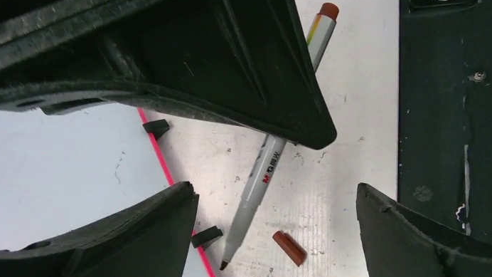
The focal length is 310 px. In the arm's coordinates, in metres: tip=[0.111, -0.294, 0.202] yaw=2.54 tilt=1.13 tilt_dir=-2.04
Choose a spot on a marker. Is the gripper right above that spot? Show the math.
Marker: pixel (269, 168)
Spot straight below the gripper: (330, 208)
Gap right in the picture ≈ -0.001 m
Gap up in the picture ≈ 0.008 m
Picture right, in the arm's axes = (cos(yaw), sin(yaw)) = (cos(2.54), sin(2.54)) = (-0.824, 0.566)
Picture up, in the arm's axes = (-sin(yaw), cos(yaw)) = (-0.566, -0.824)
Move = gap right * picture right + gap up * picture up = -0.001 * (-0.824, 0.566) + 0.008 * (-0.566, -0.824) = (-0.004, -0.007) m
Goal = tip + move = (0.111, -0.294) + (-0.004, -0.007) = (0.107, -0.301) m
Length of the move = sqrt((-0.004)^2 + (-0.007)^2) = 0.008 m
Lined up (within 0.02 m)? 0.008 < 0.02, so yes
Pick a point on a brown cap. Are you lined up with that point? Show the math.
Brown cap: pixel (289, 248)
Spot straight below the gripper: (330, 208)
Gap right in the picture ≈ -0.043 m
Gap up in the picture ≈ -0.042 m
Picture right, in the arm's axes = (cos(yaw), sin(yaw)) = (cos(2.54), sin(2.54)) = (-0.824, 0.566)
Picture up, in the arm's axes = (-sin(yaw), cos(yaw)) = (-0.566, -0.824)
Move = gap right * picture right + gap up * picture up = -0.043 * (-0.824, 0.566) + (-0.042) * (-0.566, -0.824) = (0.059, 0.010) m
Goal = tip + move = (0.111, -0.294) + (0.059, 0.010) = (0.170, -0.284) m
Length of the move = sqrt(0.059^2 + 0.010^2) = 0.060 m
Lined up (within 0.02 m)? 0.060 >= 0.02, so no
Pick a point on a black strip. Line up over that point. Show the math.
Black strip: pixel (475, 122)
Spot straight below the gripper: (330, 208)
Gap right in the picture ≈ 0.147 m
Gap up in the picture ≈ 0.083 m
Picture right, in the arm's axes = (cos(yaw), sin(yaw)) = (cos(2.54), sin(2.54)) = (-0.824, 0.566)
Picture up, in the arm's axes = (-sin(yaw), cos(yaw)) = (-0.566, -0.824)
Move = gap right * picture right + gap up * picture up = 0.147 * (-0.824, 0.566) + 0.083 * (-0.566, -0.824) = (-0.168, 0.015) m
Goal = tip + move = (0.111, -0.294) + (-0.168, 0.015) = (-0.057, -0.279) m
Length of the move = sqrt((-0.168)^2 + 0.015^2) = 0.169 m
Already lined up (within 0.02 m)? 0.169 >= 0.02, so no
